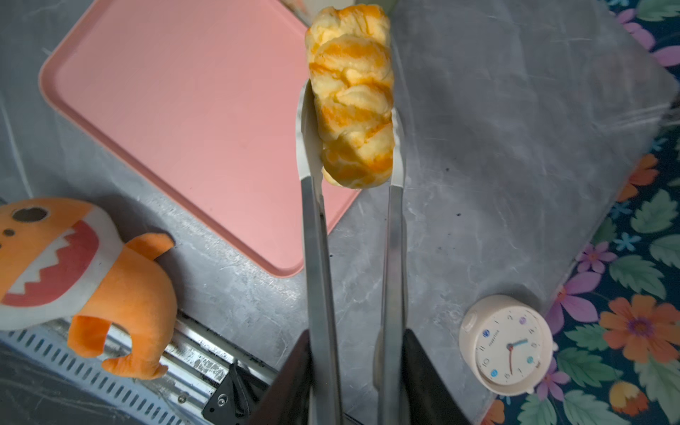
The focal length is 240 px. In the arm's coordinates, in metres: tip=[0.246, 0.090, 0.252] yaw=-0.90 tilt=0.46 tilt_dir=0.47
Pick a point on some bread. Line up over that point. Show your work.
Bread: at (348, 34)
Where the gripper would land: (336, 239)
Offset right in the picture ≈ 0.003 m
Offset up in the picture ≈ 0.150 m
Picture right, in the arm's axes = (cos(yaw), sin(yaw)) = (cos(-0.90), sin(-0.90)) = (0.622, -0.783)
Picture up, in the arm's axes = (-sin(yaw), cos(yaw)) = (0.783, 0.622)
Move = offset right * picture right + offset up * picture up = 0.003 * (0.622, -0.783) + 0.150 * (0.783, 0.622) = (0.119, 0.091) m
Goal = tip + move = (0.246, 0.090) + (0.119, 0.091) = (0.365, 0.181) m
Length of the move = sqrt(0.119^2 + 0.091^2) = 0.150 m
Lined up before moving (within 0.02 m)? 0.150 >= 0.02, so no
